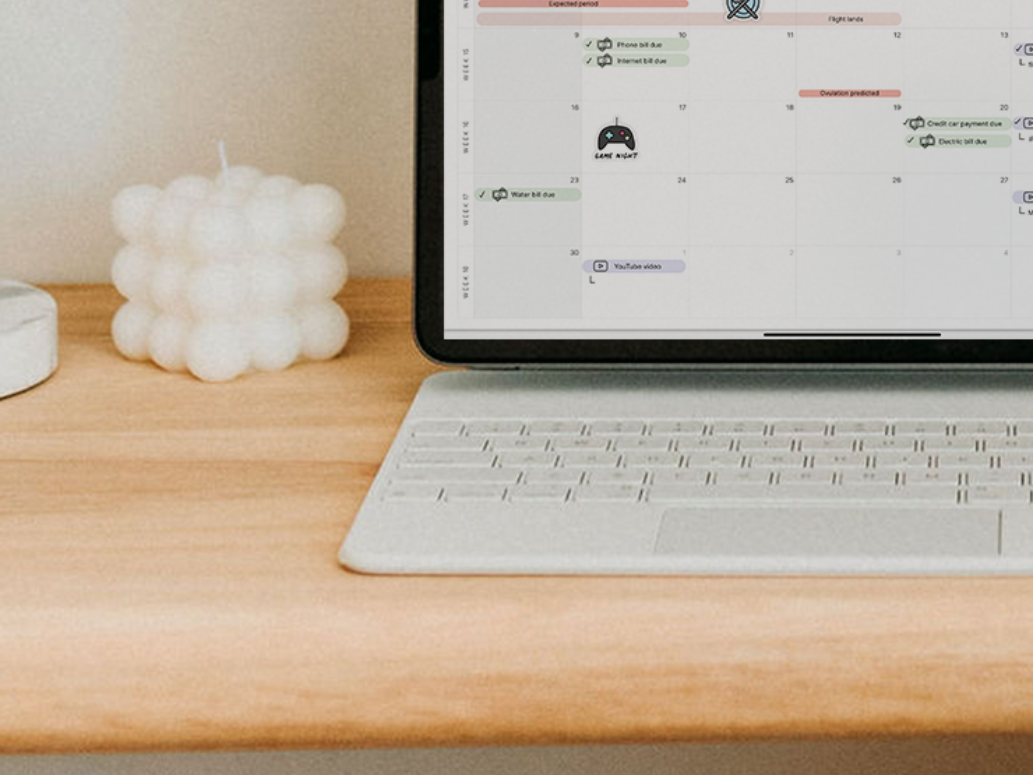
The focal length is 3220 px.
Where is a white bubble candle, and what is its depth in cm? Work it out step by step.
Pixel: (228, 271)
Endpoints: (110, 277), (349, 268)
Apparent size = √((349 − 110)² + (277 − 268)²) = 239 px
Actual size ≈ 7.9 cm
Distance = focal length × actual size / apparent size = 3220 × 7.9 / 239 = 106.4 cm
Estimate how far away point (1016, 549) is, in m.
0.89
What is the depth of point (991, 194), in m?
1.04
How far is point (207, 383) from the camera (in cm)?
105.2
